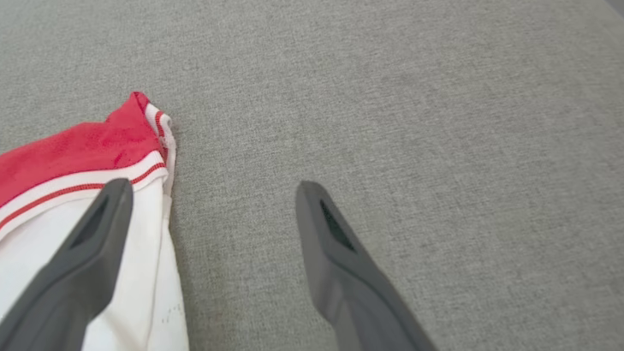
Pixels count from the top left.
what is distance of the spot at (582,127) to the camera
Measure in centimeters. It's roughly 21.9cm from the lens.
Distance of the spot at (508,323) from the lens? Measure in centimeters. It's roughly 17.6cm from the lens.
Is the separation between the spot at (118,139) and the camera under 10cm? No
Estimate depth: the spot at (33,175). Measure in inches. I'd say 6.9in.
